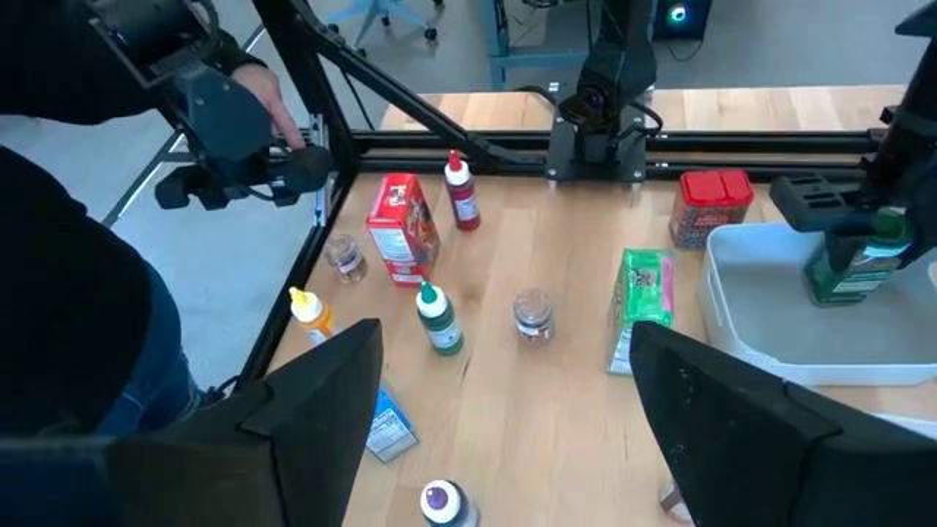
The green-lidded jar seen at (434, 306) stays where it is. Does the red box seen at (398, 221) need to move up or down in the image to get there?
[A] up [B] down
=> [B]
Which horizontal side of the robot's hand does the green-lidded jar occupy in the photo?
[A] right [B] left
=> [B]
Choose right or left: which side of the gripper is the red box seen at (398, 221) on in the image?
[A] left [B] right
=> [A]
